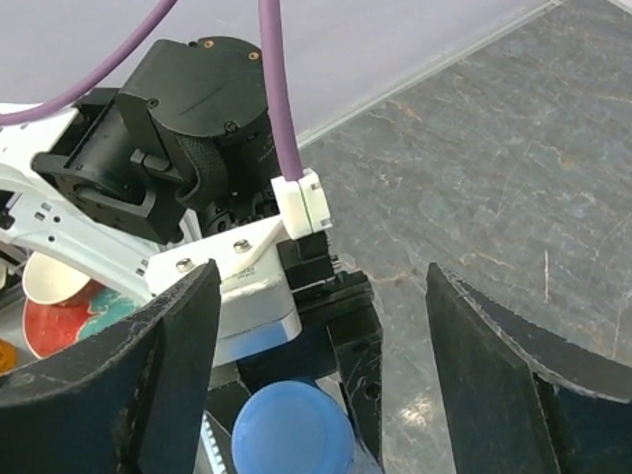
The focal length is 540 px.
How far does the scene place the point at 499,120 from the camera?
0.767 metres

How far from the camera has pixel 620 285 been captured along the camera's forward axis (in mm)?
606

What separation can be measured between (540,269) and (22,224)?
0.557 meters

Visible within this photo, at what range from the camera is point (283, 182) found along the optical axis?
0.580ft

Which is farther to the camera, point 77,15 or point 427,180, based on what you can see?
point 427,180

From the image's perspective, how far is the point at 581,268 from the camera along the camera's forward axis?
627mm

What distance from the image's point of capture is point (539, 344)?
0.296 ft

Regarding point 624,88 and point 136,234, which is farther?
point 624,88

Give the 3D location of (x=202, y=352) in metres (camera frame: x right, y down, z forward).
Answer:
(-0.027, 0.027, 0.130)

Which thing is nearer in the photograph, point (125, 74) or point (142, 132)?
point (142, 132)

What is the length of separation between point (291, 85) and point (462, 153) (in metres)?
0.284

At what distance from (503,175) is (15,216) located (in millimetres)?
577

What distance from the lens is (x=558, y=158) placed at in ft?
2.328

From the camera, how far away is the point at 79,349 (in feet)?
0.300

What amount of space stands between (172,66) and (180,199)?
6.4cm

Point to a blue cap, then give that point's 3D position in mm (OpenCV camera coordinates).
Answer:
(293, 440), at (-6, 56, 151)

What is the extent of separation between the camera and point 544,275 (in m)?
0.636

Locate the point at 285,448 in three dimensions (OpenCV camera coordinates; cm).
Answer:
(-0.8, 5.8, 15.0)
